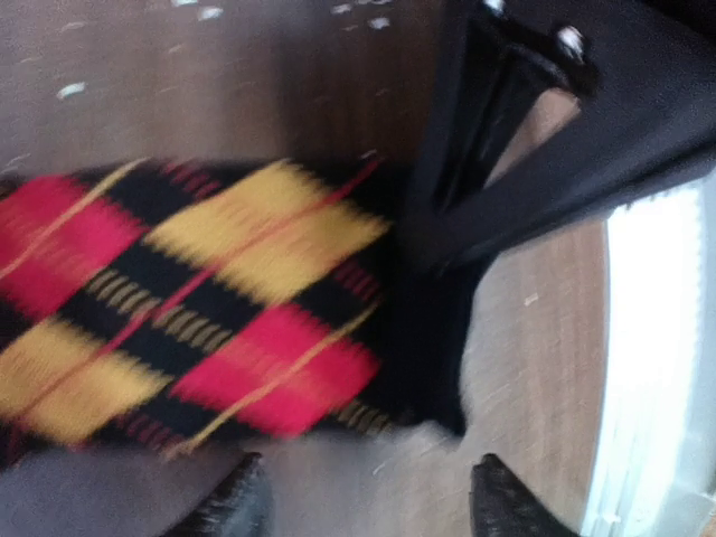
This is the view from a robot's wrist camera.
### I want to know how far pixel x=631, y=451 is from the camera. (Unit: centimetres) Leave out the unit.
18.2

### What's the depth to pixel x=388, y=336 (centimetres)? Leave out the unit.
11.1

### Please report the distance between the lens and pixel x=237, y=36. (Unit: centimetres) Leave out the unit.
8.9

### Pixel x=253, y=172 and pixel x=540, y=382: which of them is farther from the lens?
pixel x=540, y=382

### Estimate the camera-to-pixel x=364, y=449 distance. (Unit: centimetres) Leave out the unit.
11.4

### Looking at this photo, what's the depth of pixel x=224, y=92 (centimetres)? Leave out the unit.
9.0

